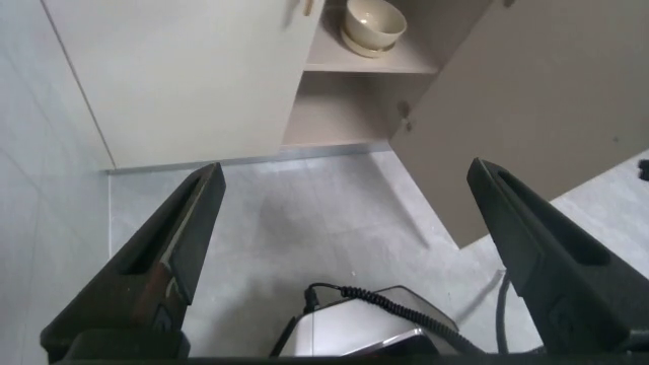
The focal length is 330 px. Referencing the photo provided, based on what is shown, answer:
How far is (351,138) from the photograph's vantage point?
1.023 meters

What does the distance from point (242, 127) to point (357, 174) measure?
1.522 feet

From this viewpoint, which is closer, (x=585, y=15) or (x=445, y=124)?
(x=585, y=15)

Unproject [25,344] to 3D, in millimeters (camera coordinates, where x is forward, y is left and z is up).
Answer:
(375, 336, -179)

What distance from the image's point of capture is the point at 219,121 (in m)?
0.746

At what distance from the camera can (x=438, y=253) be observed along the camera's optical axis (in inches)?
41.89

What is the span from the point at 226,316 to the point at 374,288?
0.402 meters

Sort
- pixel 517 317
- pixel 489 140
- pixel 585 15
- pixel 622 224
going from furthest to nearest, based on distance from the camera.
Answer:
pixel 622 224 → pixel 517 317 → pixel 489 140 → pixel 585 15

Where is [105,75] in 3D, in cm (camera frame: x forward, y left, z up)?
(55.6, 36.4, 18.7)

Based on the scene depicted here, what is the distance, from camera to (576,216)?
1350mm

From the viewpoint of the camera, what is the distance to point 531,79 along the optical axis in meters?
0.660

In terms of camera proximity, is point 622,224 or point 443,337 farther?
point 622,224

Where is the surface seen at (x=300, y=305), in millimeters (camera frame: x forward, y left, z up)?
(852, 56, -306)

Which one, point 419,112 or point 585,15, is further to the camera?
point 419,112

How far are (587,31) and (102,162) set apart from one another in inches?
39.05

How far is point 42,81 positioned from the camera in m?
0.486

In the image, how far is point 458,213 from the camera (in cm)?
90.8

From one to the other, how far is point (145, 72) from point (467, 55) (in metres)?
0.678

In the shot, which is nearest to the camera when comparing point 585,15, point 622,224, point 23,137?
point 23,137

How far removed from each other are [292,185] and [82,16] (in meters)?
0.660

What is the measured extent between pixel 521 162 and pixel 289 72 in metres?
0.540

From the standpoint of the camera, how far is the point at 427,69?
834mm

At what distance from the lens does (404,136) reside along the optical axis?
1005 millimetres
